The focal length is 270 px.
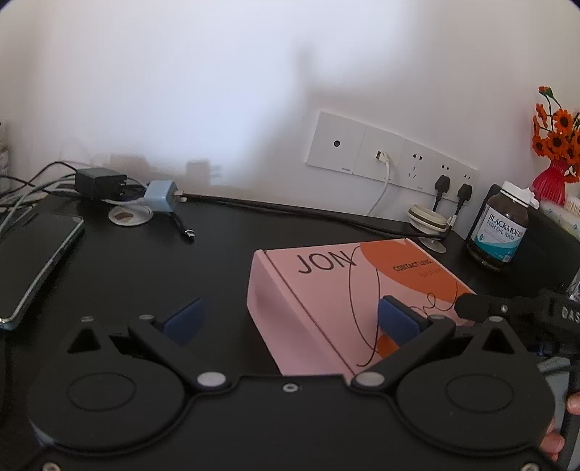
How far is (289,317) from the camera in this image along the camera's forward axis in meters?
0.15

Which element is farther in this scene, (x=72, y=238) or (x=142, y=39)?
(x=142, y=39)

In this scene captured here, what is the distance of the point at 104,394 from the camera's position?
45mm

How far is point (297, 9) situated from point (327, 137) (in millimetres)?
217

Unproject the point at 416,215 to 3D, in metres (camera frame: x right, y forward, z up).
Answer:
(0.241, 0.473, 0.039)

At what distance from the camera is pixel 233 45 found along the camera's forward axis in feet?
1.02

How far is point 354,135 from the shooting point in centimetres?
41.6

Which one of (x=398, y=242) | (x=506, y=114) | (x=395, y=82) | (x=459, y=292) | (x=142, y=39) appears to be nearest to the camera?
(x=459, y=292)

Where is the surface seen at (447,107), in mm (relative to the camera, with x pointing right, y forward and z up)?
(311, 426, 255)

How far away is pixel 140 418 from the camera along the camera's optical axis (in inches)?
1.63

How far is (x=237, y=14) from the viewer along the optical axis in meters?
0.29

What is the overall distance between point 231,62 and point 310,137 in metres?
0.17

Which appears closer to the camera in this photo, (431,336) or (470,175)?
(431,336)

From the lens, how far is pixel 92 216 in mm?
264

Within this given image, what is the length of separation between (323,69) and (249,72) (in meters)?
0.11

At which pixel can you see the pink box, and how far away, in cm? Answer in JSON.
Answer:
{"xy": [348, 290], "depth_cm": 16.5}

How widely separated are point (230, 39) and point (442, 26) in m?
0.40

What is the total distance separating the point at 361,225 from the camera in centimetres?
42.6

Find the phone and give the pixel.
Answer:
(34,254)
